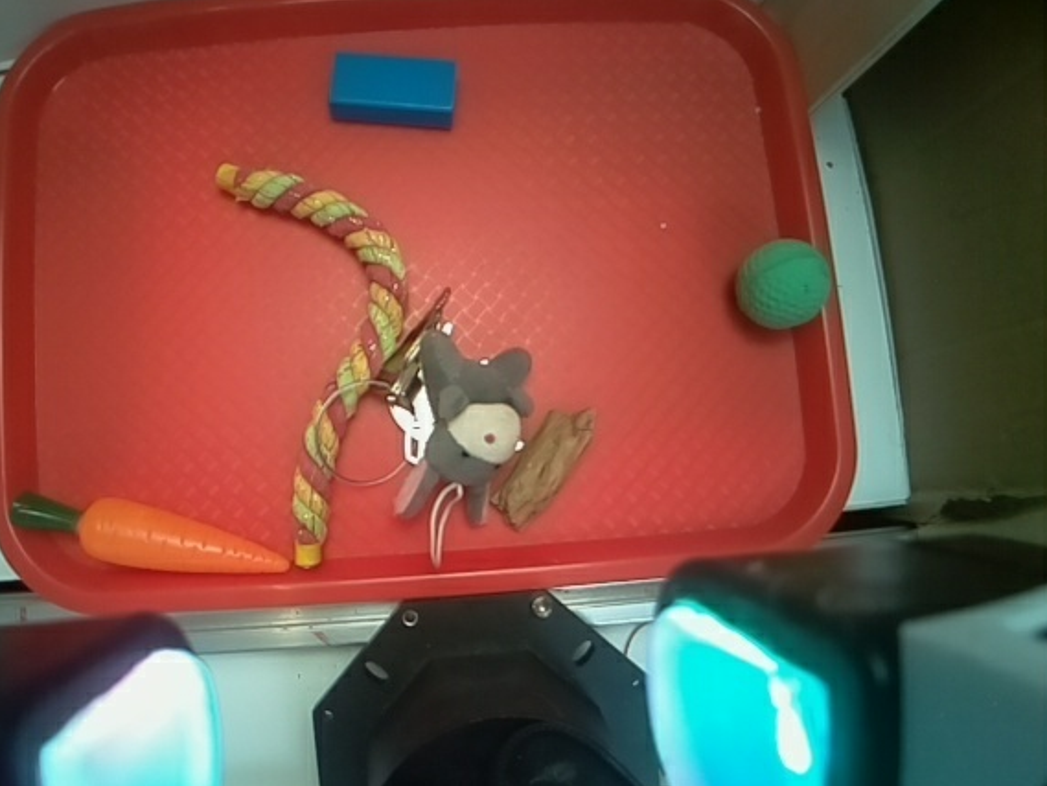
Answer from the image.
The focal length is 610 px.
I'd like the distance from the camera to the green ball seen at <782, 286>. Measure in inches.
~11.1 in

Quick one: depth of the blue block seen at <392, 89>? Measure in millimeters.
~301 mm

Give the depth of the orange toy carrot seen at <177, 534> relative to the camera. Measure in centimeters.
~28.2 cm

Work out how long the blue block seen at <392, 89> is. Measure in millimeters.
~64 mm

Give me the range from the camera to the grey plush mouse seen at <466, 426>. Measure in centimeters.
~27.4 cm

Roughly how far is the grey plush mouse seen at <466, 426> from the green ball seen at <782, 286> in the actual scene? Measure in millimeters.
~166 mm

